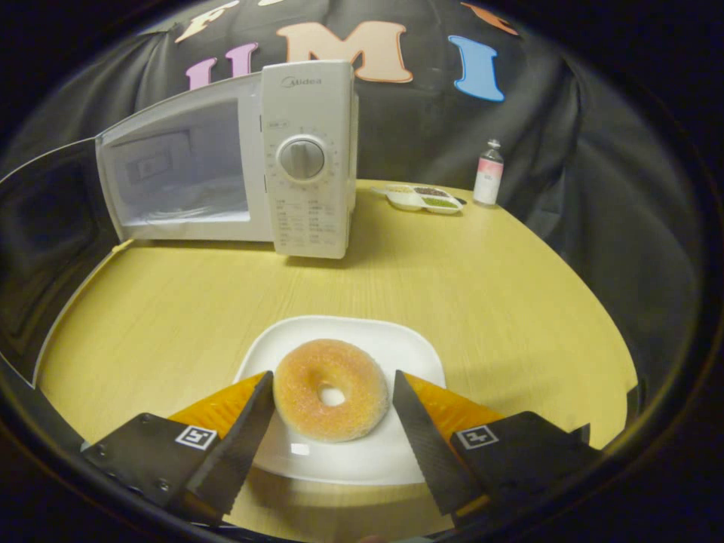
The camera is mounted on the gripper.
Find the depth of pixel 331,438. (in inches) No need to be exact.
around 4 in
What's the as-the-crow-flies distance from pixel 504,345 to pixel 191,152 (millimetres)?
around 480 mm
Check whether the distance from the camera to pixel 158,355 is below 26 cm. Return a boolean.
true
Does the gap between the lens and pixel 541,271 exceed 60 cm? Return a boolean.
false
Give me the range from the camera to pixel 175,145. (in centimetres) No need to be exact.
around 24 cm
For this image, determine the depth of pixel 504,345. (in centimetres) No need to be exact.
around 19 cm
